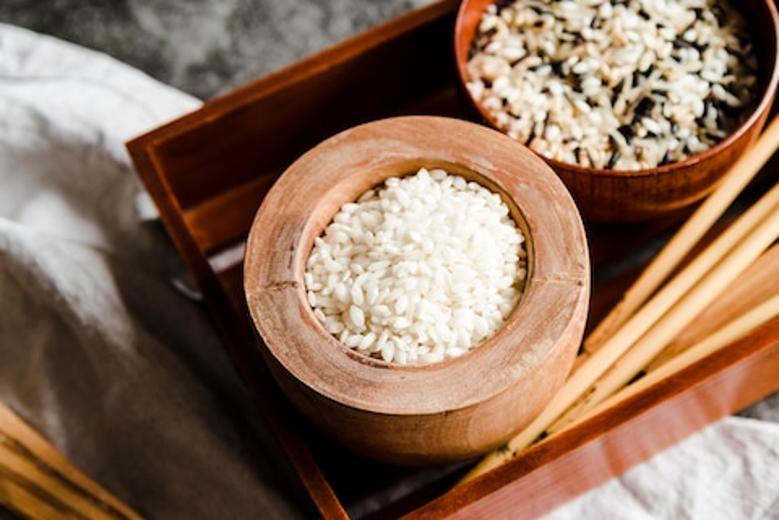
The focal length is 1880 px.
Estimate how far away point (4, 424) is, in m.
0.593
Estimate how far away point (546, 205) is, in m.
0.534
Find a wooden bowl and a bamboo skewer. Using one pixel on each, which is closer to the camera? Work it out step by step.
Wooden bowl: pixel (442, 387), depth ≈ 51.0 cm
Bamboo skewer: pixel (731, 251), depth ≈ 57.7 cm
Compare the depths: 51.0 < 57.7
Closer: wooden bowl
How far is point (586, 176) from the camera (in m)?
0.563
